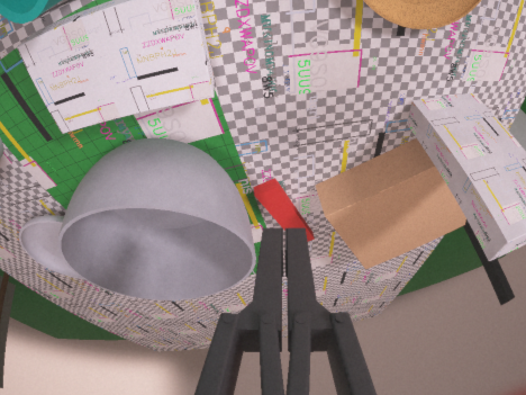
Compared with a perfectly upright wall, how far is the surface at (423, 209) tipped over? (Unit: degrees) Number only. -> 90
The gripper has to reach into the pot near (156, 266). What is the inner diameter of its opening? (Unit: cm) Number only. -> 20
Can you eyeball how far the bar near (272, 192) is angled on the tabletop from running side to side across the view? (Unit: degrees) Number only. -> 65
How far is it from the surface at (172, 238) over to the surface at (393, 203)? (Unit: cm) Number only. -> 30
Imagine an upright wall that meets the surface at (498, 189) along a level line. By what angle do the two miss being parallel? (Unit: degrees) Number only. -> 0
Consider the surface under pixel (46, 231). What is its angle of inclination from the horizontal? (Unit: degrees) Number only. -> 0
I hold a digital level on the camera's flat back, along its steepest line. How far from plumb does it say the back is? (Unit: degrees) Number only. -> 38
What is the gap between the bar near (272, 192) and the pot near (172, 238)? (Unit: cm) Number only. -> 2
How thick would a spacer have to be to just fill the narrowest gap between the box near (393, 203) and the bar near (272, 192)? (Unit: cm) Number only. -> 4
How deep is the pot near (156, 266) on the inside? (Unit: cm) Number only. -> 10
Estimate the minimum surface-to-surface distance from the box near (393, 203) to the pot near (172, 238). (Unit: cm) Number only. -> 9
